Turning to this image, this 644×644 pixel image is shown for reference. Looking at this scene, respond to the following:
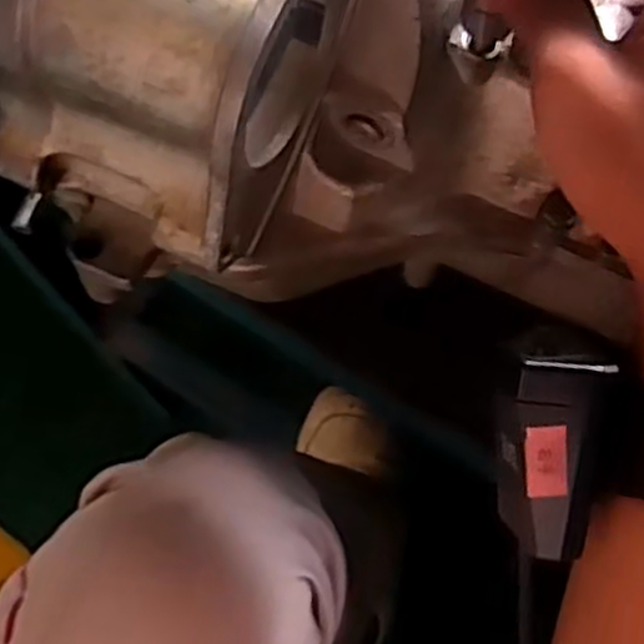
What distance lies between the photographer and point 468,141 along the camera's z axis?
1.158 ft

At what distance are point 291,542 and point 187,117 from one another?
0.23m

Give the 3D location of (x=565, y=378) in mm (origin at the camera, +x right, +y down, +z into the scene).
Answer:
(72, 17, 251)

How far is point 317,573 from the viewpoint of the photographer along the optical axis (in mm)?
457

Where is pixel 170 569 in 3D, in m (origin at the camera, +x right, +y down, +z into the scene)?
(-0.065, 0.111, 0.418)

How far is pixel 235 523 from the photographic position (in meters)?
0.42

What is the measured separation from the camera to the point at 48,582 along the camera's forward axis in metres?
0.43

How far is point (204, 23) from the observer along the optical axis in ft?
0.86

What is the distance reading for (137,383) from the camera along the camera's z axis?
118.1cm

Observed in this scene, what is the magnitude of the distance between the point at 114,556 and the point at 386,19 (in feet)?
0.87

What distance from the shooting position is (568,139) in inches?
9.66

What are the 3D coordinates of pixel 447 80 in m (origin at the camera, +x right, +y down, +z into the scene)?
(0.049, -0.092, 0.335)

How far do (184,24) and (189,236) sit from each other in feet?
0.24

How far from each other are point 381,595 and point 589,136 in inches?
25.09

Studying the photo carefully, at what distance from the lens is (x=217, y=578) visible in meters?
0.41

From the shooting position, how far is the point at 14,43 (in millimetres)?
277

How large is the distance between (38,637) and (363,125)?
26.7cm
